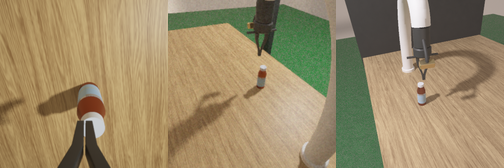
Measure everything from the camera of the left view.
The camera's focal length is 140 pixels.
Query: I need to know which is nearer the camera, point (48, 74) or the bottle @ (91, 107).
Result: The bottle @ (91, 107)
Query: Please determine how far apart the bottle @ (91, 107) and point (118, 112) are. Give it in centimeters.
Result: Approx. 13.5 cm
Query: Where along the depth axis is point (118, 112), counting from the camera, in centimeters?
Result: Approx. 29.6 cm
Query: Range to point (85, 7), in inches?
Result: Approx. 9.2 in
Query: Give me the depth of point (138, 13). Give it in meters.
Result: Approx. 0.237 m
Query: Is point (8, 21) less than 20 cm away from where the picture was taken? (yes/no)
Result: No
